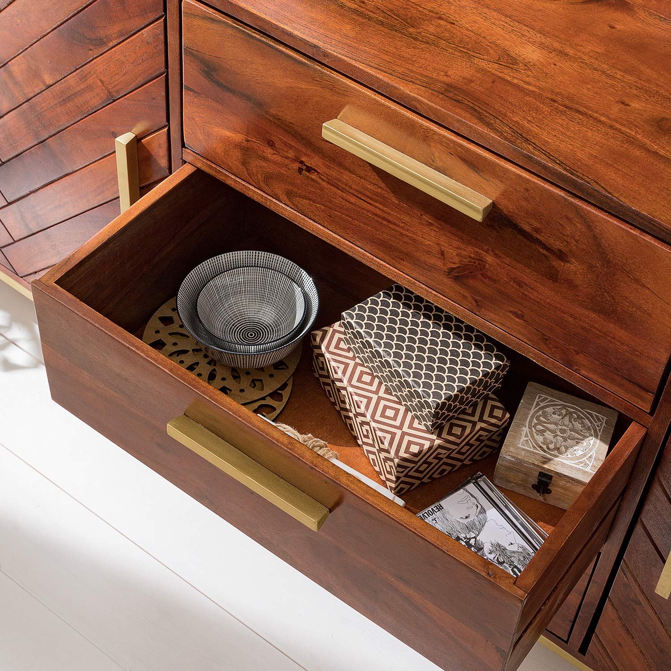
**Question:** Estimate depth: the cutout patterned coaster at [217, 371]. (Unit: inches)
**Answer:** ~61.8in.

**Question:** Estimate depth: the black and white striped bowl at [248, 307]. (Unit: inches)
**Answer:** ~64.0in.

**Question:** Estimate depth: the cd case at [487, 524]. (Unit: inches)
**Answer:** ~56.4in.

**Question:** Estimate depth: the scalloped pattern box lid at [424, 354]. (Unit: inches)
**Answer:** ~57.5in.

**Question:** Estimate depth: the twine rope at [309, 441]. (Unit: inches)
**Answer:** ~58.7in.

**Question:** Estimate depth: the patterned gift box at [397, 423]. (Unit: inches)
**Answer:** ~57.5in.

